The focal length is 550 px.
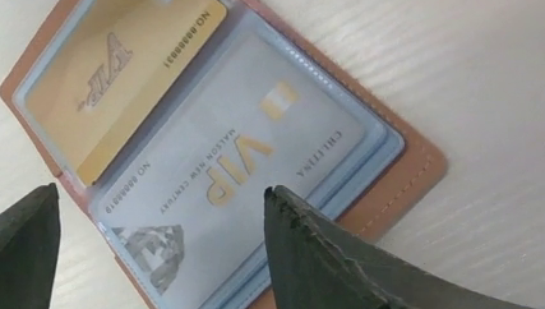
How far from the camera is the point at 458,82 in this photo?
6.80 inches

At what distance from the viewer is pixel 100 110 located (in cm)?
20.7

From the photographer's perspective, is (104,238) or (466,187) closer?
(466,187)

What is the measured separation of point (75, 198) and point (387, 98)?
4.75 inches

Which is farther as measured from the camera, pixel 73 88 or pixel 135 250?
pixel 73 88

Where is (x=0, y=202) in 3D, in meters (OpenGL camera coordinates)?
(-0.122, -0.022, -0.231)

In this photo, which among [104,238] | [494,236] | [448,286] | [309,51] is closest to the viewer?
[448,286]

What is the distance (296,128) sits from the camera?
17.8 cm

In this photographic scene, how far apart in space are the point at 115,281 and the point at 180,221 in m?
0.042

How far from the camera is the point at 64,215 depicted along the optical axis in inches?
8.55

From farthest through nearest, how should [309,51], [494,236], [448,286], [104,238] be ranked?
1. [104,238]
2. [309,51]
3. [494,236]
4. [448,286]

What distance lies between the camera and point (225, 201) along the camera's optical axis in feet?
0.602

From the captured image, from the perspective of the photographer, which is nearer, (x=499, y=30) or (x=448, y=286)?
(x=448, y=286)

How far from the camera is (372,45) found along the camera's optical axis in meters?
0.183

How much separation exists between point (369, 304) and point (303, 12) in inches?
5.21

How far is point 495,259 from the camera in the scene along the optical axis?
0.164m

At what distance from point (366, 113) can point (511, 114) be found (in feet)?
0.124

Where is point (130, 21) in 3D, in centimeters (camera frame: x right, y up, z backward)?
(-5.5, 5.2, -20.7)

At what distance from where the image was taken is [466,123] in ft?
0.560

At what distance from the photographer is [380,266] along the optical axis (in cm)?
9.5

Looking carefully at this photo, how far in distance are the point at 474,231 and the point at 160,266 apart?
97 mm

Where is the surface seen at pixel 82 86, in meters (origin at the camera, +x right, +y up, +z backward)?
(-0.076, 0.027, -0.211)

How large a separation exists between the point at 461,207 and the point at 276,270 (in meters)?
0.059
